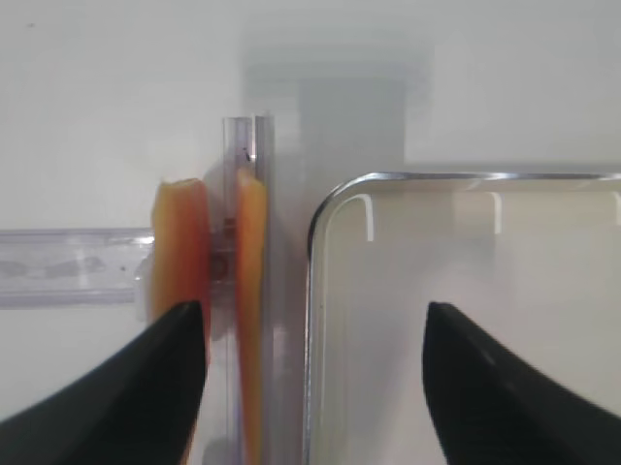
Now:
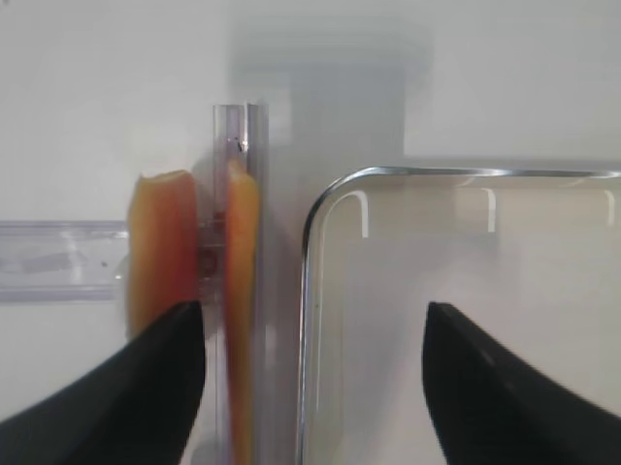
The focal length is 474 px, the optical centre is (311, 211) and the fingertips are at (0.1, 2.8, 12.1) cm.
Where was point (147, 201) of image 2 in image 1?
[169, 204]
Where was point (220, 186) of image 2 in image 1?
[230, 193]
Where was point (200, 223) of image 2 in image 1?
[211, 229]
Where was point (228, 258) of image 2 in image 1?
[239, 260]
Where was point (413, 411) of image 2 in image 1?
[415, 413]
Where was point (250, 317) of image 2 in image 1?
[259, 317]
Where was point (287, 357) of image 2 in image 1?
[294, 357]
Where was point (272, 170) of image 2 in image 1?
[278, 178]
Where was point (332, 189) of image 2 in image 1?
[334, 194]
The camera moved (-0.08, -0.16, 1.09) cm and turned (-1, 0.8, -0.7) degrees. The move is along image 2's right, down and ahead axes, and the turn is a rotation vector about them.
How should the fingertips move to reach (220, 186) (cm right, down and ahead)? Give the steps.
In image 1: (230, 193)
Lens distortion: small
Without the rotation = (230, 193) rotated by (1, -0.8, 0.7) degrees = (223, 184)
Parallax in x = 223 - 220 = 3 px, too small to triangulate
Depth: about 20.4 cm
Right of the camera = (x - centre x) * depth / focal length = (220 - 311) * 20.4 / 474 = -3.9 cm
Down from the camera = (y - centre y) * depth / focal length = (186 - 211) * 20.4 / 474 = -1.1 cm
From the fingertips = (right, down, depth) - fingertips = (-3.9, -1.1, 20.4) - (0.1, 2.8, 12.1) = (-4.0, -3.9, 8.3) cm
Would the fingertips close on that exact spot? no
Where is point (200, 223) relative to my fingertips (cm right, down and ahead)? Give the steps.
In image 1: (211, 229)
Lens distortion: small
Without the rotation = (211, 229) rotated by (1, -0.8, 0.7) degrees = (204, 219)
Parallax in x = 204 - 200 = 4 px, too small to triangulate
Depth: about 20.2 cm
Right of the camera = (x - centre x) * depth / focal length = (200 - 311) * 20.2 / 474 = -4.7 cm
Down from the camera = (y - centre y) * depth / focal length = (223 - 211) * 20.2 / 474 = 0.5 cm
From the fingertips = (right, down, depth) - fingertips = (-4.7, 0.5, 20.2) - (0.1, 2.8, 12.1) = (-4.8, -2.3, 8.1) cm
Would the fingertips close on that exact spot? no
